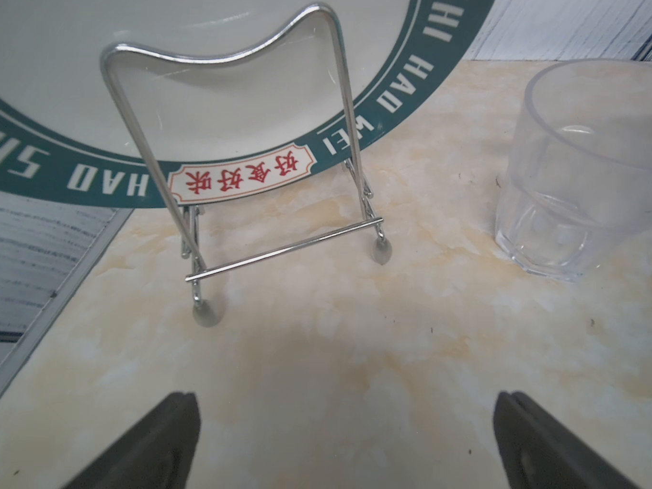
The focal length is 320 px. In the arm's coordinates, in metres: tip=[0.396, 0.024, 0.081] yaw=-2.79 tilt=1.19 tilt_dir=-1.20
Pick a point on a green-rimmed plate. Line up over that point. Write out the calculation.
Green-rimmed plate: at (164, 13)
Going straight down, the gripper lands at: (345, 443)
Error right in the image ≈ -0.047 m
Error up in the image ≈ 0.083 m
Image right, in the arm's axes = (cos(yaw), sin(yaw)) = (cos(-2.79), sin(-2.79)) = (-0.939, -0.344)
Image up, in the arm's axes = (-sin(yaw), cos(yaw)) = (0.344, -0.939)
Move = error right * image right + error up * image up = -0.047 * (-0.939, -0.344) + 0.083 * (0.344, -0.939) = (0.073, -0.062) m
New position = tip + move = (0.396, 0.024) + (0.073, -0.062) = (0.469, -0.038) m
Length of the move = sqrt(0.073^2 + (-0.062)^2) = 0.096 m
Lined up before moving (within 0.02 m)? 0.096 >= 0.02, so no
